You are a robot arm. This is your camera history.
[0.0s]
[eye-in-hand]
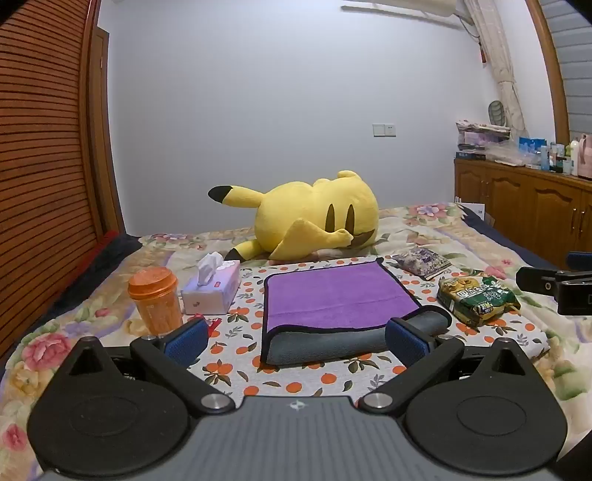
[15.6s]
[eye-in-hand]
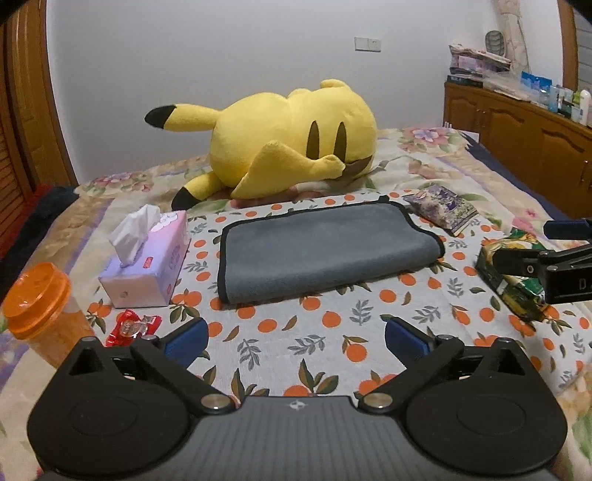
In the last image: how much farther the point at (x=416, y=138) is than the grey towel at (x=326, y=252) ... 0.51 m.
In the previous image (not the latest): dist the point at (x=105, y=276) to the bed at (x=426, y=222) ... 1.19 m.
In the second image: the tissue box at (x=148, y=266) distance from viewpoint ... 0.30 m.
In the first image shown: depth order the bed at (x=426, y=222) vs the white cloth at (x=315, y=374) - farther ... The bed.
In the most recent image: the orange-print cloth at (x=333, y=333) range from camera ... 0.28 m.
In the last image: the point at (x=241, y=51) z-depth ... 1.21 m.
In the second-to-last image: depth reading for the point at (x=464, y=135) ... 1.69 m.
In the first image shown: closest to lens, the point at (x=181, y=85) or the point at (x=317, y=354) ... The point at (x=317, y=354).
